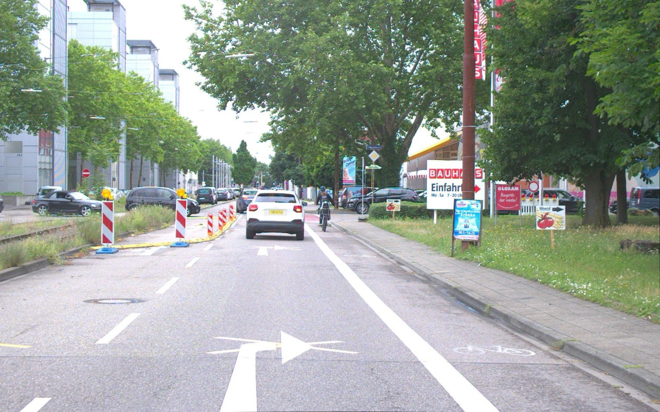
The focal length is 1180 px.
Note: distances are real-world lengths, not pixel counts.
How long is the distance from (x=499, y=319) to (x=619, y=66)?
7073 mm

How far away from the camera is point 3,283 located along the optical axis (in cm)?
1953

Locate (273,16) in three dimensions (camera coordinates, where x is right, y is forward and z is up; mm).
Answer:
(-3365, 72639, 11359)

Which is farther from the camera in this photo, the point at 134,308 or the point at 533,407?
the point at 134,308

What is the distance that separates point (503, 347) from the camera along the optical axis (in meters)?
12.4

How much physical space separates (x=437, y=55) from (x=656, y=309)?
2641 inches

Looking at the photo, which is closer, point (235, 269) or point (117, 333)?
point (117, 333)

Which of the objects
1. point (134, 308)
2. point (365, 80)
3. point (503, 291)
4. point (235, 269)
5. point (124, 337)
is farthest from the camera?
point (365, 80)

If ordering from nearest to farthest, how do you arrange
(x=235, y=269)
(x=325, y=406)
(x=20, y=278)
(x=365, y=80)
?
(x=325, y=406) → (x=20, y=278) → (x=235, y=269) → (x=365, y=80)

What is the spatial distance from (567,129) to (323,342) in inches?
1180

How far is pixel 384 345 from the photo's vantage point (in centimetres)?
1215

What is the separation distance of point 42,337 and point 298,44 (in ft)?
220

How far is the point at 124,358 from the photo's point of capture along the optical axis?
10.9 m

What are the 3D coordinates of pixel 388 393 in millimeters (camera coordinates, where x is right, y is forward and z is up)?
(476, 9302, -1510)

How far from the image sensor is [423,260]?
87.0 feet

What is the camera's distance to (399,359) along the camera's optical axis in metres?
11.1

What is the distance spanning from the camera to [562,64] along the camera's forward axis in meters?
42.0

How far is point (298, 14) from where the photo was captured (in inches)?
2921

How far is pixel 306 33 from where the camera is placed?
73566 millimetres

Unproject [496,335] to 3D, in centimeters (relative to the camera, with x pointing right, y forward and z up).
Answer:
(194, 1361, -154)

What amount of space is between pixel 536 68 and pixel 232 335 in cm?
2959

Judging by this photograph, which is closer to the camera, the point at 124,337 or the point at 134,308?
the point at 124,337

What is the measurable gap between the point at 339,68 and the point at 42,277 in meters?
47.5
